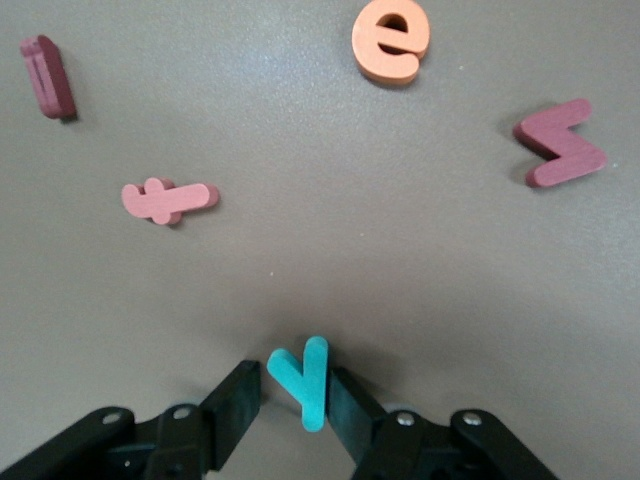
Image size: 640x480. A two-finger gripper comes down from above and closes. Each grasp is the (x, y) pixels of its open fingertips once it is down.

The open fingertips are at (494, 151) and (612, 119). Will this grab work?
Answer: Yes

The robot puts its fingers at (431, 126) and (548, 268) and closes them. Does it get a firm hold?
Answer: No

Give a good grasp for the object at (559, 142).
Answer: [[489, 166], [622, 121]]

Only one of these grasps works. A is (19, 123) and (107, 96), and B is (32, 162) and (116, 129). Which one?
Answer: A

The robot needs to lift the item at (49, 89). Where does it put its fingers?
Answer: [[17, 92], [92, 69]]

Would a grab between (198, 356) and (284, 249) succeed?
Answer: No

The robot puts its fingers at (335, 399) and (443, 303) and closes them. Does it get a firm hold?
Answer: No

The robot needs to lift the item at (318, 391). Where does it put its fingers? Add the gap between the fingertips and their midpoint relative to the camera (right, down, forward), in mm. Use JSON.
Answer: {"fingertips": [[303, 306], [323, 451]], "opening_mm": 60, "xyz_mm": [-4, 54, 150]}

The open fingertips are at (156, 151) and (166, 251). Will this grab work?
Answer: Yes

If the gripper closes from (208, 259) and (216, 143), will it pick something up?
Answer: Yes

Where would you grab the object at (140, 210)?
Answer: [[172, 251], [175, 151]]

